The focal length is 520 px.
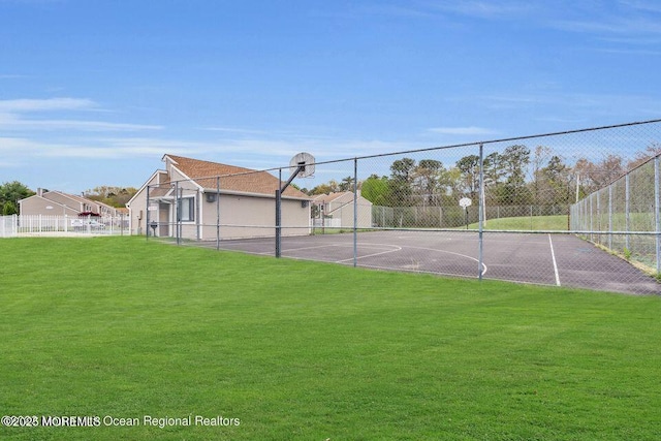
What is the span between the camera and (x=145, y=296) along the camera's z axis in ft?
32.4

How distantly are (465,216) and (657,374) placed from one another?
817 cm

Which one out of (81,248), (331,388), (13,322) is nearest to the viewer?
(331,388)

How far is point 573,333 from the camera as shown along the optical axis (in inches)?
242

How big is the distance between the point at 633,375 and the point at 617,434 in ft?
4.66

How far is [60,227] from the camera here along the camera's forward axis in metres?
38.9

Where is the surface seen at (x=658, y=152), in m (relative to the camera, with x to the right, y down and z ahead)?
(6.61, -1.37, 10.41)

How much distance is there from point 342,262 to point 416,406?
11.0 metres

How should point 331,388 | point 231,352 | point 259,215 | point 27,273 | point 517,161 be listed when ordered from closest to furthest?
point 331,388 < point 231,352 < point 517,161 < point 27,273 < point 259,215

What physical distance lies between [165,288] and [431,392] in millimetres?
8166

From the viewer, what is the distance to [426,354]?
5176 mm

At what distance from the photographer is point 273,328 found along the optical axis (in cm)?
651

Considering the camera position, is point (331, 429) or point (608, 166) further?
point (608, 166)

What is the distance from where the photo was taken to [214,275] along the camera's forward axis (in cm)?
1308

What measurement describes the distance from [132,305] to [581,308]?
7.35m

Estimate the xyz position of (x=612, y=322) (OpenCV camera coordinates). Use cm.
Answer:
(368, 133, 673)

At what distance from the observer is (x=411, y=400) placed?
3.89 meters

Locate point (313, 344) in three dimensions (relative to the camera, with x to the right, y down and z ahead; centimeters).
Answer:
(-19, 135, 562)

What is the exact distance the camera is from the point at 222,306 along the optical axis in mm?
8664

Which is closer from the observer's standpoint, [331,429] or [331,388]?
[331,429]

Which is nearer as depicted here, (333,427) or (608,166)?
(333,427)

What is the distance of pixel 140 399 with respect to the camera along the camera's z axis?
13.0ft

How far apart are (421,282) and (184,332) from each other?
233 inches
